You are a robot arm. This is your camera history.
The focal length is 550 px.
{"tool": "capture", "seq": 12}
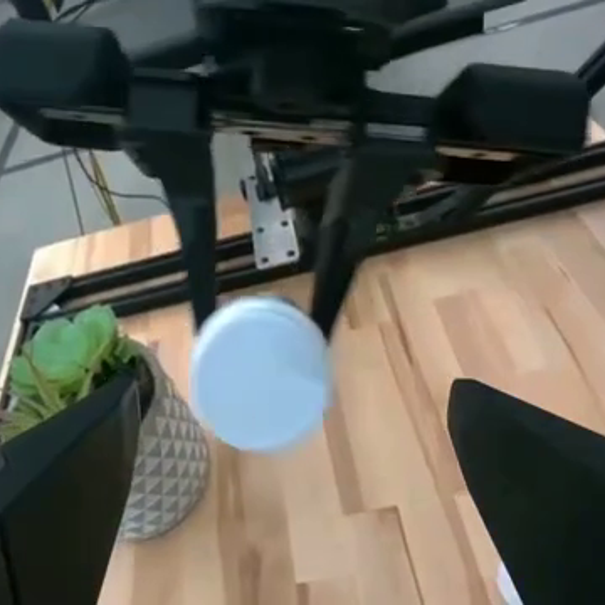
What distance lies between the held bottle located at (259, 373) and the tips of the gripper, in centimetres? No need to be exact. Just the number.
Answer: 3
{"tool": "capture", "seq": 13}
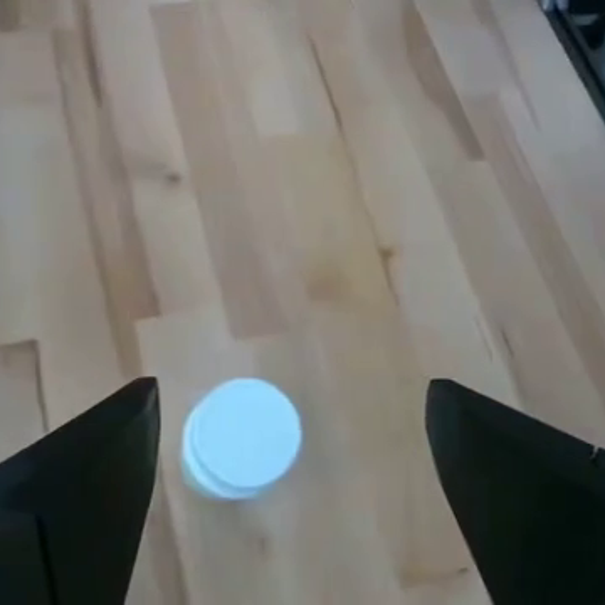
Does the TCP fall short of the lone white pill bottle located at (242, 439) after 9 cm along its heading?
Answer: Nope.
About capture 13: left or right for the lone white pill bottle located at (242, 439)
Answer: left
